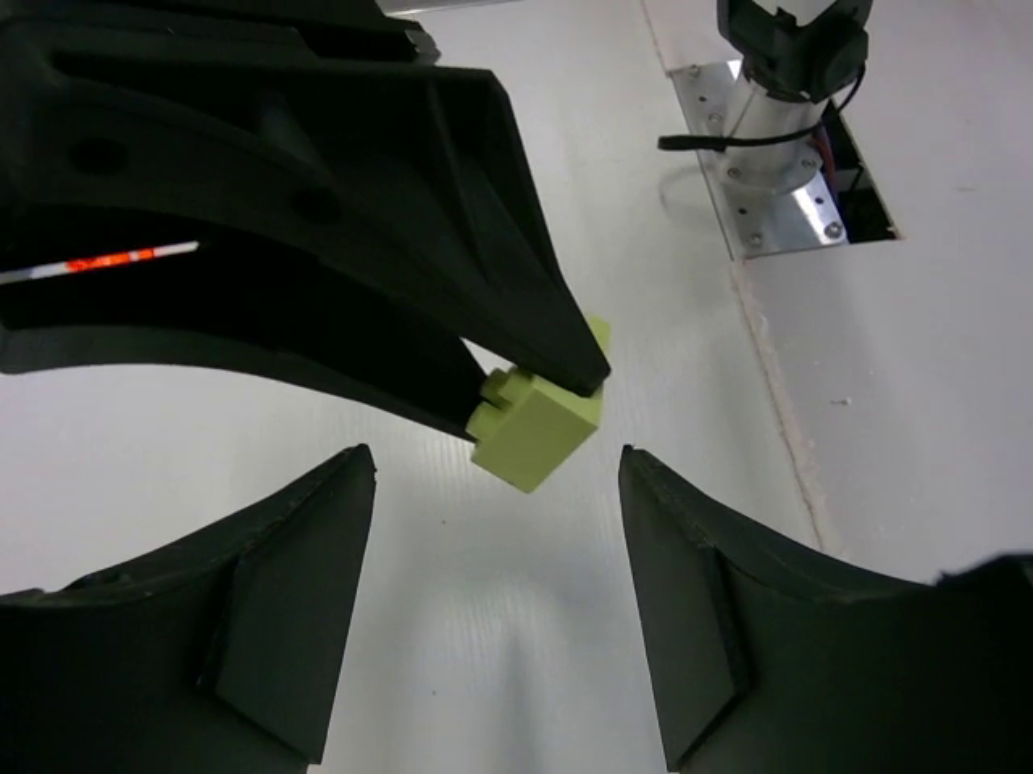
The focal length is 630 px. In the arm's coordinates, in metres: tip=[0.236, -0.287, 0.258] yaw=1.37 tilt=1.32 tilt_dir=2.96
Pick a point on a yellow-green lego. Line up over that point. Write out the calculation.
Yellow-green lego: at (533, 423)
Spot straight below the gripper: (503, 489)
Error right in the image ≈ 0.009 m
Error up in the image ≈ 0.011 m
Image right, in the arm's axes = (cos(yaw), sin(yaw)) = (cos(1.37), sin(1.37)) = (0.199, 0.980)
Image up, in the arm's axes = (-sin(yaw), cos(yaw)) = (-0.980, 0.199)
Move = error right × image right + error up × image up = 0.009 × (0.199, 0.980) + 0.011 × (-0.980, 0.199) = (-0.009, 0.011) m
Goal = tip + move = (0.236, -0.287) + (-0.009, 0.011) = (0.227, -0.276) m
Length of the move = √((-0.009)² + 0.011²) = 0.014 m
Lined up to begin with (within 0.02 m)? 0.014 < 0.02, so yes
